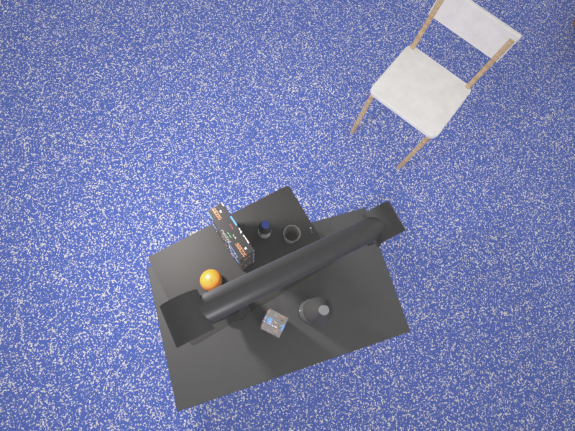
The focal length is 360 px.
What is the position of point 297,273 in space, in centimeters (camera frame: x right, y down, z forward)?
(2.5, 14.8, 92.8)

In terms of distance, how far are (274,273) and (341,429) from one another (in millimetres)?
1451

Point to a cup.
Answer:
[291,233]

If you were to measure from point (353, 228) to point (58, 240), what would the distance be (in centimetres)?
178.2

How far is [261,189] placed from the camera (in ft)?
7.313

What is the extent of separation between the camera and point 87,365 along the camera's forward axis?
1.882 meters

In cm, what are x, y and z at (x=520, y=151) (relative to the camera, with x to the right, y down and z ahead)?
(159.4, -44.0, 248.5)

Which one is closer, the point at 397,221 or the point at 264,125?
the point at 397,221

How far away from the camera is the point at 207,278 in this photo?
4.382 ft

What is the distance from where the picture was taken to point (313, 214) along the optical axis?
2.220m

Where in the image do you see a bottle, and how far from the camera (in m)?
(264, 229), 1.355 m

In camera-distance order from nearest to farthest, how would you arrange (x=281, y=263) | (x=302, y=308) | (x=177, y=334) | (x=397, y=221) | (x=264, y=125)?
(x=177, y=334) → (x=281, y=263) → (x=397, y=221) → (x=302, y=308) → (x=264, y=125)

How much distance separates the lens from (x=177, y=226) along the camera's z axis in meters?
2.119

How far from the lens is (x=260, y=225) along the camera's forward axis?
1365 mm

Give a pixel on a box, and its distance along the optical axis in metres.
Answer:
(232, 235), 1.176 metres

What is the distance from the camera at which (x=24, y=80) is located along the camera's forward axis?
226.7 cm

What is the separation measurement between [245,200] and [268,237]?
0.771 metres

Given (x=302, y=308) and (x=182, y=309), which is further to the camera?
(x=302, y=308)

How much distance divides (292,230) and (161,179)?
110.3 centimetres

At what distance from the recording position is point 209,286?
1.335 m
